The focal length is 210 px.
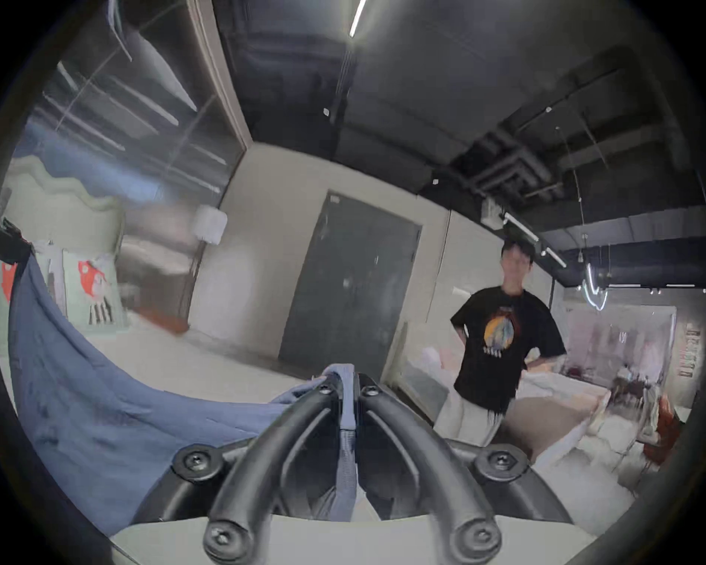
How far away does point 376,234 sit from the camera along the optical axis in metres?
2.843

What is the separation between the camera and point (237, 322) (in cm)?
244.1

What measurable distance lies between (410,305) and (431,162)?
6.293 ft

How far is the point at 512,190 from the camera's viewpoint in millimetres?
3040

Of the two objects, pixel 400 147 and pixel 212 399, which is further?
pixel 400 147

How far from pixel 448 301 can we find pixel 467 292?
0.419m

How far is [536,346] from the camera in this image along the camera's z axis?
29.96 inches

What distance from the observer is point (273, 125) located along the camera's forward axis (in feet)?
8.397

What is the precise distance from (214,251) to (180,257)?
1.857 feet

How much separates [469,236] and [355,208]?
6.430ft

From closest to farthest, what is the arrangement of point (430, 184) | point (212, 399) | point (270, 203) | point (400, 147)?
point (212, 399) → point (400, 147) → point (270, 203) → point (430, 184)

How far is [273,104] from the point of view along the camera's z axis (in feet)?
8.174

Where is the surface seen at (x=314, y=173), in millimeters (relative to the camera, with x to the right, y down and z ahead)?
(-545, -1526, 2679)

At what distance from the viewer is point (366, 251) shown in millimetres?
2816

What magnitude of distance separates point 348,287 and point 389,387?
1.498m

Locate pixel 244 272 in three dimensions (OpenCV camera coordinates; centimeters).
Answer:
(-137.8, -12.2, 247.6)

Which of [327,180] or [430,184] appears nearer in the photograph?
[327,180]

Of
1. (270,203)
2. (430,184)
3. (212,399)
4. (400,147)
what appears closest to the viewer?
(212,399)

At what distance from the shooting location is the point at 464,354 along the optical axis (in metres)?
1.048

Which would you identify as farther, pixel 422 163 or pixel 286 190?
pixel 286 190

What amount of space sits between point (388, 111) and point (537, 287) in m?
4.605

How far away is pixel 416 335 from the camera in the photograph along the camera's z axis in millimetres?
2708

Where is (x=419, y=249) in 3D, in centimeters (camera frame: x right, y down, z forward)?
(96.8, -47.6, 296.6)
